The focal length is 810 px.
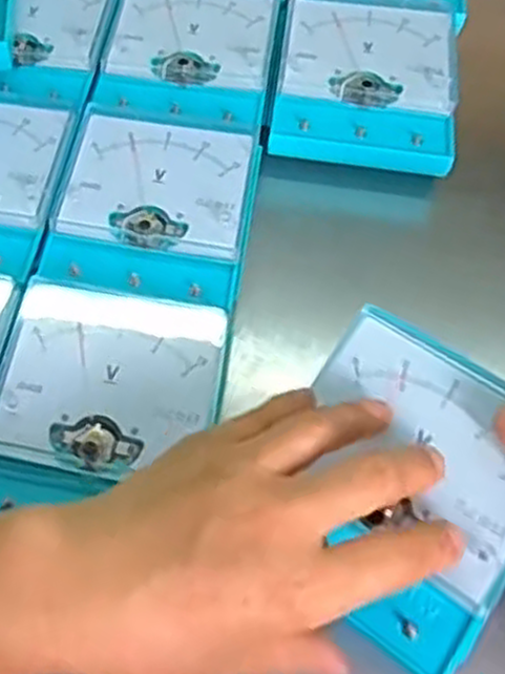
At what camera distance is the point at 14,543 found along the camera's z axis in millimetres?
282

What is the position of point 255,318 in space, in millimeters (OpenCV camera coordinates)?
(1, -11, 424)

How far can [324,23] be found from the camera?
47.6 cm

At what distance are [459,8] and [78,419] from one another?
34.0 cm

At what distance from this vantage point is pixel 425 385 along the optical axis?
0.37 m

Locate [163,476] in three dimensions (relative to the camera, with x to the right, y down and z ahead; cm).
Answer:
(-3.3, 4.8, 29.8)

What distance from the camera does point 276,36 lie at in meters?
0.47

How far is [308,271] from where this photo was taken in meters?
0.44

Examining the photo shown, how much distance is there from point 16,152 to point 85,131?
1.59 inches

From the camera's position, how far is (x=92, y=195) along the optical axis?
412 millimetres

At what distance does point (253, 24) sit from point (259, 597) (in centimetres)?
33.0

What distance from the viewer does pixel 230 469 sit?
299mm

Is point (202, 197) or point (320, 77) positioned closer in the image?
point (202, 197)

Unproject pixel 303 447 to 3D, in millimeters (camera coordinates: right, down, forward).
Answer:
(17, 38, 311)

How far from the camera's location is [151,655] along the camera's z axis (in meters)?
0.28

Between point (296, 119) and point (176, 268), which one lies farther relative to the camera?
point (296, 119)

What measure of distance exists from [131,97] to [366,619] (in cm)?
28.4

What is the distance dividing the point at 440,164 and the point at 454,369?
13.4cm

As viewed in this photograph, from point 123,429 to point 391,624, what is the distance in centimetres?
12.6

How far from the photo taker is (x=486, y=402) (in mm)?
366
